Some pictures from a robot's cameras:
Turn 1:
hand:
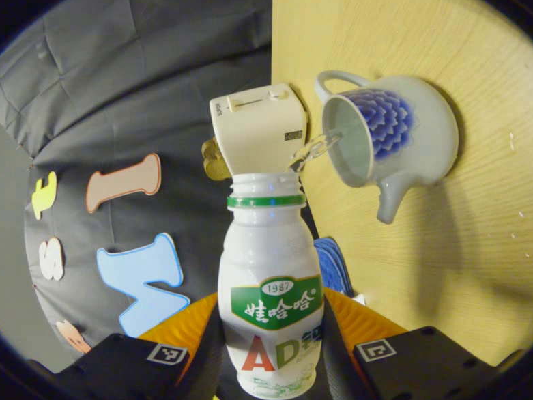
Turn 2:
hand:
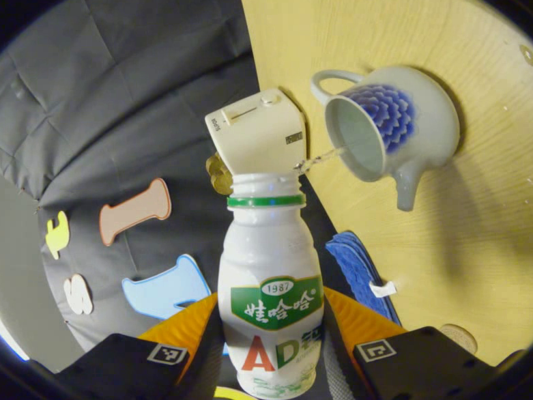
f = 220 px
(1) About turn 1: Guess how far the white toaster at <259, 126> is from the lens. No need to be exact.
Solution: Looks like 323mm.
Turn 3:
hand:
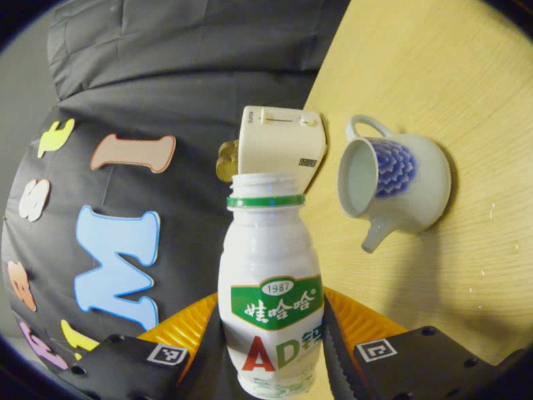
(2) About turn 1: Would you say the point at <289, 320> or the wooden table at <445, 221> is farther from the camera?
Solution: The farther one is the wooden table at <445, 221>.
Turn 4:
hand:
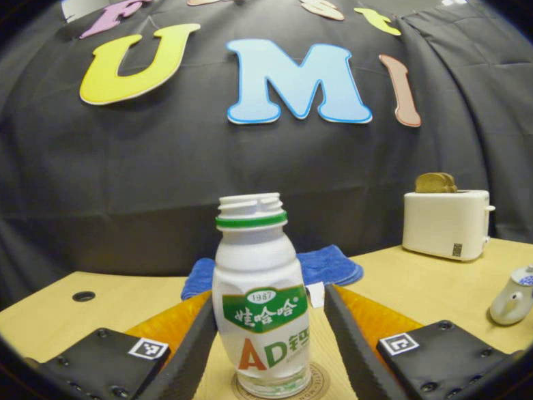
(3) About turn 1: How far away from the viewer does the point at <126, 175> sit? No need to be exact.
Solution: It's 567mm away.
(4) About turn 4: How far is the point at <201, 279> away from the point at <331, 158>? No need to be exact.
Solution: About 404mm apart.
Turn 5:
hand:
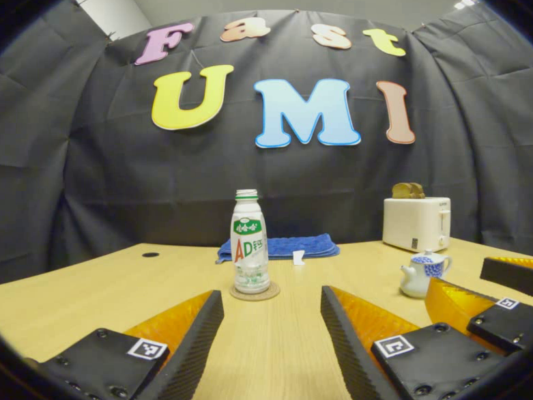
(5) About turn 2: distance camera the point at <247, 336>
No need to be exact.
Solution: About 89mm from the camera.
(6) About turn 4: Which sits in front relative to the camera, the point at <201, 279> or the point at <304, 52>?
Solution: Going with the point at <201, 279>.
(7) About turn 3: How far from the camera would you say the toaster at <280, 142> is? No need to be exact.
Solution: I'd estimate 327mm.
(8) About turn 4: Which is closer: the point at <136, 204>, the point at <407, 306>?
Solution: The closer one is the point at <407, 306>.
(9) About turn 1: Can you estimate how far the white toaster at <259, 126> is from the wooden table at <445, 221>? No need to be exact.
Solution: That's roughly 288mm.
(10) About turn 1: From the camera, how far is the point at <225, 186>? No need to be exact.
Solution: About 533mm.
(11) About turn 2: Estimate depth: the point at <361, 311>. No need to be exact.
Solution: 96mm.
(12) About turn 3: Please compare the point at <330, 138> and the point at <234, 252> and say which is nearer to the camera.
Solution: Looks like the point at <234, 252>.
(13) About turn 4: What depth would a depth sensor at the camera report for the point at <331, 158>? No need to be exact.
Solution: I'd estimate 477mm.
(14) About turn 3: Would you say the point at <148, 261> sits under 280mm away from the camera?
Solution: No.
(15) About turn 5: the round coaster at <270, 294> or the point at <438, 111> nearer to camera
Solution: Closer: the round coaster at <270, 294>
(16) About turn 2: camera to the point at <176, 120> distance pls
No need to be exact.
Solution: Looks like 537mm.
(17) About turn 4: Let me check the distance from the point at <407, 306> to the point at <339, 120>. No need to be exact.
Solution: Looks like 463mm.
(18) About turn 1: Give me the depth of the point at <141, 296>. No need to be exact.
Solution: The camera is 454mm from the point at <141, 296>.
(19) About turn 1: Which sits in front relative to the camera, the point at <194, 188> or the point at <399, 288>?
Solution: The point at <399, 288> is in front.
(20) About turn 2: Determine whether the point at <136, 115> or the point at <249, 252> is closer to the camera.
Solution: Should be the point at <249, 252>.
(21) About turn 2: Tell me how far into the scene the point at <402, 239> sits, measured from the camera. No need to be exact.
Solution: 248mm.
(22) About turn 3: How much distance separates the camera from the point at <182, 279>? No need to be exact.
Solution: Somewhere near 444mm.
